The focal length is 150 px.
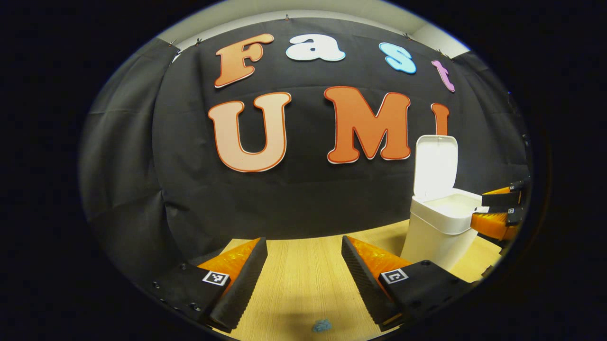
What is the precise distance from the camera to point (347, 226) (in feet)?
2.188

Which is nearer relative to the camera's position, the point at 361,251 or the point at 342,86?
the point at 361,251

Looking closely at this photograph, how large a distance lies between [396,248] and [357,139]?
22.19 inches

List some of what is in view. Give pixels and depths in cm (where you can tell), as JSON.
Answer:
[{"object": "light wood-grain bench", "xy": [303, 274], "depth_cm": 43.2}, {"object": "pale off-white wall strip", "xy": [303, 12]}, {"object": "black cloth backdrop", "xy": [303, 199], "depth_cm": 63.1}]

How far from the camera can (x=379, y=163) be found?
606mm

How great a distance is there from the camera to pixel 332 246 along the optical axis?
61.5cm

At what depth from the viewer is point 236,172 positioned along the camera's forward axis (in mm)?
603

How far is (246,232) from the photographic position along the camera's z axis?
66.6 cm

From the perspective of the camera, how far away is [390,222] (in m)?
0.670

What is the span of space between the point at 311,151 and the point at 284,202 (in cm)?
26.7

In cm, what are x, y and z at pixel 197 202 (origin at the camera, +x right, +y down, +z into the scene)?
(-49.4, 15.5, 56.5)

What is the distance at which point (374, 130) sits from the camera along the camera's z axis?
567 millimetres

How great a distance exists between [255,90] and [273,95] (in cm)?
8.7

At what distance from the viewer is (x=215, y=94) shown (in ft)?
1.691

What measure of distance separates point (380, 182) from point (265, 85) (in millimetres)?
685

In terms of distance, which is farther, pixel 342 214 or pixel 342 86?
pixel 342 214

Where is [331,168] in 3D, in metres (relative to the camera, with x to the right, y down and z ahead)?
(0.113, -0.021, 0.607)

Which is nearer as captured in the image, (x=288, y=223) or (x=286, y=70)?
(x=286, y=70)
